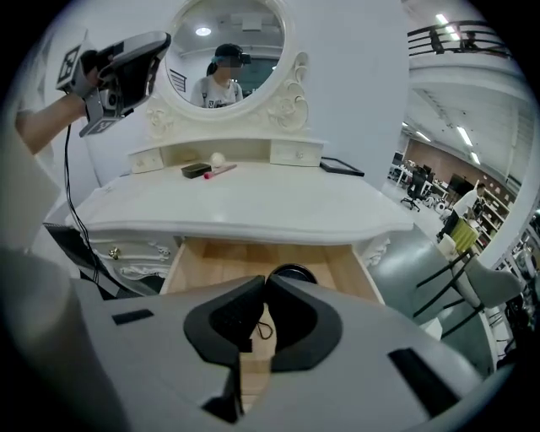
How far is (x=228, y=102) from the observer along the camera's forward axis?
1.204 ft

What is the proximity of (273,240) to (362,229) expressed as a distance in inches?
5.15

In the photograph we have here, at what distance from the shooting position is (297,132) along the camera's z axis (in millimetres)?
433

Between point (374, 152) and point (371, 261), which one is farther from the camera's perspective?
point (374, 152)

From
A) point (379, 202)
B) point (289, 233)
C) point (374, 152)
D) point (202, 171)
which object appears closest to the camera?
point (289, 233)

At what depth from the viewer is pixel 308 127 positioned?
0.42m

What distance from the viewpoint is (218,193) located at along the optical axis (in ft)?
0.73

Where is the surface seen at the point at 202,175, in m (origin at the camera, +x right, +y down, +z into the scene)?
(-0.176, -0.104, 0.301)

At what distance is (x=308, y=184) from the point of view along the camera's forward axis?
28.3cm

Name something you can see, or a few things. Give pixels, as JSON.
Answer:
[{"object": "oval white-framed mirror", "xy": [233, 55]}]

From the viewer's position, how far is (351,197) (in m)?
0.25

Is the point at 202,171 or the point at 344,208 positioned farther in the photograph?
the point at 202,171

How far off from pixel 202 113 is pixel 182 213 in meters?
0.44

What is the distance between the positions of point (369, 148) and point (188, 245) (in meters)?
0.81

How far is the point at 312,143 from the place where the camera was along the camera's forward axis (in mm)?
355

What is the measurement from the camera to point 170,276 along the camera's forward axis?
0.465ft

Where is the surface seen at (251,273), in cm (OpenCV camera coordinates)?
(-4.0, 12.0, 24.3)

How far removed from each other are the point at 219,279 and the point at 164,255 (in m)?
0.13
